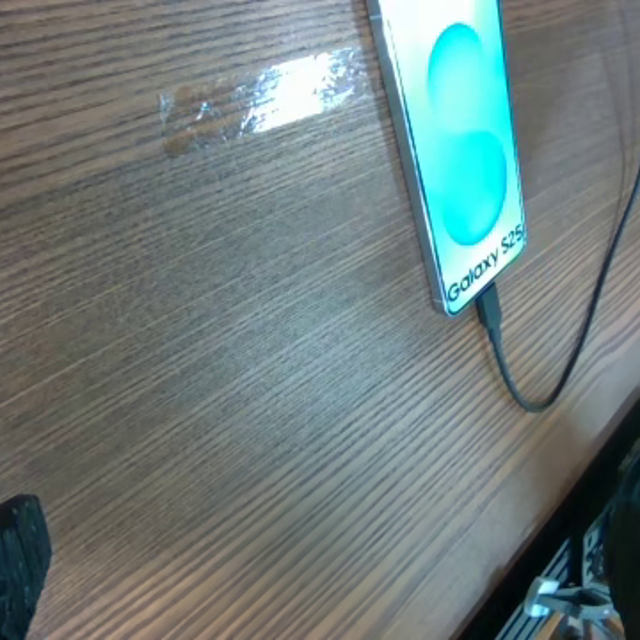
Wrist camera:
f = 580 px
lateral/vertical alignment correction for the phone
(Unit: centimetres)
Right: 4.2 centimeters, up: 7.0 centimeters.

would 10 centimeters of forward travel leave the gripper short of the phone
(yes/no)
Yes.

